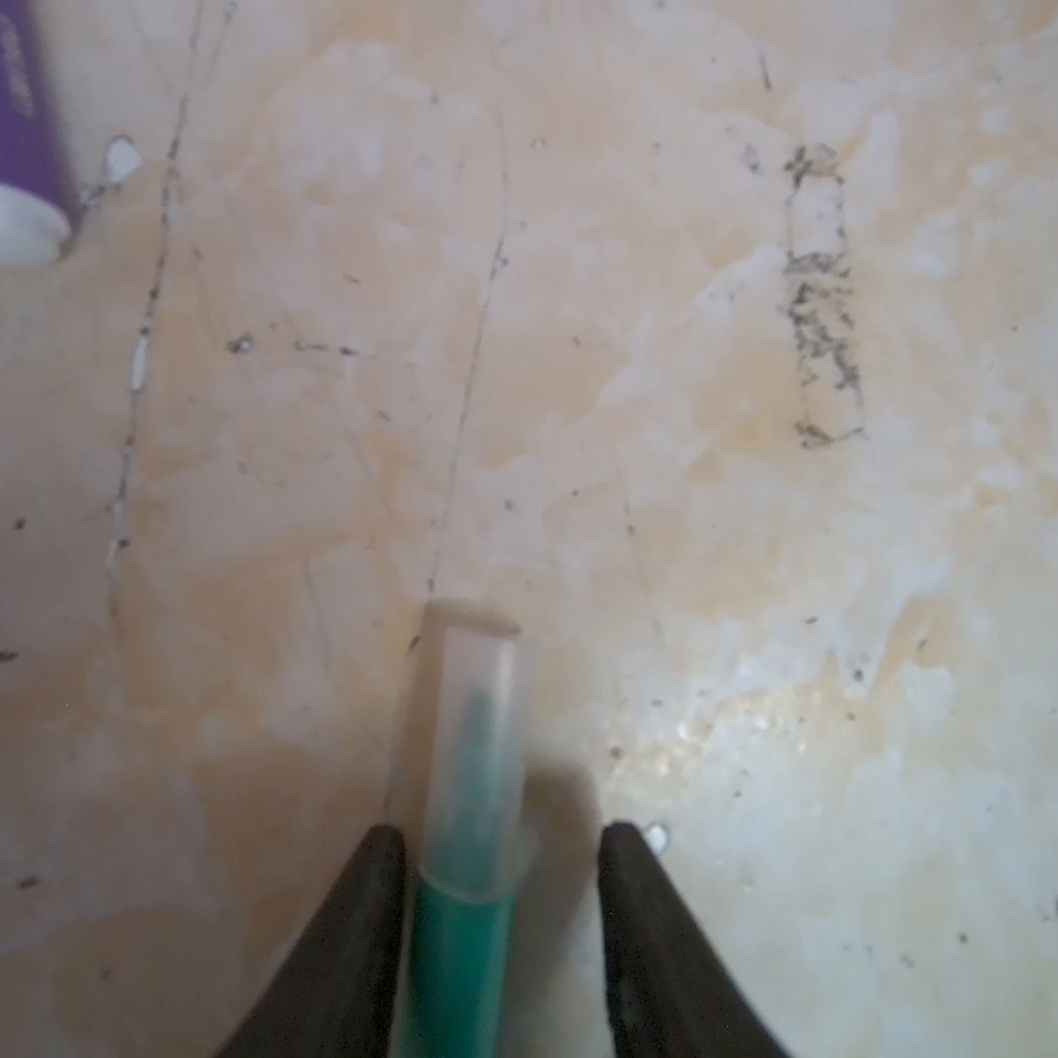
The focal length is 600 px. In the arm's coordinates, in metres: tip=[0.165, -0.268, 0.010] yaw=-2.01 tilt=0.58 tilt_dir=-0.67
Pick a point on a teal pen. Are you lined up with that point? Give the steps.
Teal pen: at (475, 857)
Where the gripper would land: (498, 855)
Error right in the picture: about -0.003 m
Error up in the picture: about 0.000 m
Picture right, in the arm's axes = (cos(yaw), sin(yaw)) = (cos(-2.01), sin(-2.01)) = (-0.425, -0.905)
Picture up, in the arm's axes = (-sin(yaw), cos(yaw)) = (0.905, -0.425)
Move = error right * picture right + error up * picture up = -0.003 * (-0.425, -0.905) + 0.000 * (0.905, -0.425) = (0.001, 0.003) m
Target = tip + move = (0.165, -0.268) + (0.001, 0.003) = (0.166, -0.265) m
Length of the move = sqrt(0.001^2 + 0.003^2) = 0.003 m
Lined up (within 0.02 m)? 0.003 < 0.02, so yes
